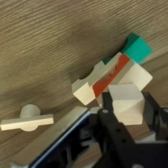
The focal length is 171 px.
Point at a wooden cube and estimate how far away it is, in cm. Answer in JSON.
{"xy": [126, 93], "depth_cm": 16.2}
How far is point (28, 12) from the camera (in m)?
0.215
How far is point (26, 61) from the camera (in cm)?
24.2
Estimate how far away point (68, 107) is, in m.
0.293
